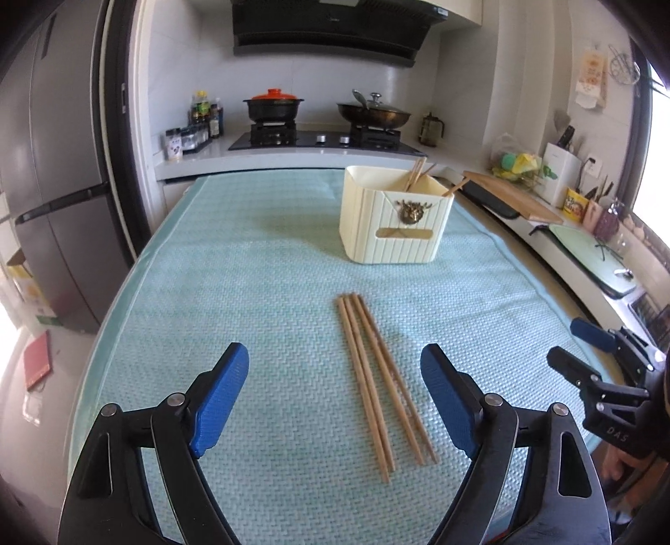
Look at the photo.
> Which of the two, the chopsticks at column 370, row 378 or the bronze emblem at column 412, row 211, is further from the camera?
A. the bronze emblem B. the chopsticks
A. the bronze emblem
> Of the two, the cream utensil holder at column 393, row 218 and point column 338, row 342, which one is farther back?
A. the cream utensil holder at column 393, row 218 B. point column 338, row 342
A. the cream utensil holder at column 393, row 218
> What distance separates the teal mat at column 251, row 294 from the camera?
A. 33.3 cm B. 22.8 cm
A. 33.3 cm
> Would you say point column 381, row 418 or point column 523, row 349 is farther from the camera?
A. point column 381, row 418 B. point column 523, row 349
B. point column 523, row 349
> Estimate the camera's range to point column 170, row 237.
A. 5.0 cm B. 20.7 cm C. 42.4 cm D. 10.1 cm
C. 42.4 cm
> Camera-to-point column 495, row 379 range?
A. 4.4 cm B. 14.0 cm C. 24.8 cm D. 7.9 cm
C. 24.8 cm
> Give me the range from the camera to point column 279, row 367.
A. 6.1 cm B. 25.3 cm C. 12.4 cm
B. 25.3 cm
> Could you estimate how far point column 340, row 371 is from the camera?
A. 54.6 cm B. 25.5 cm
B. 25.5 cm
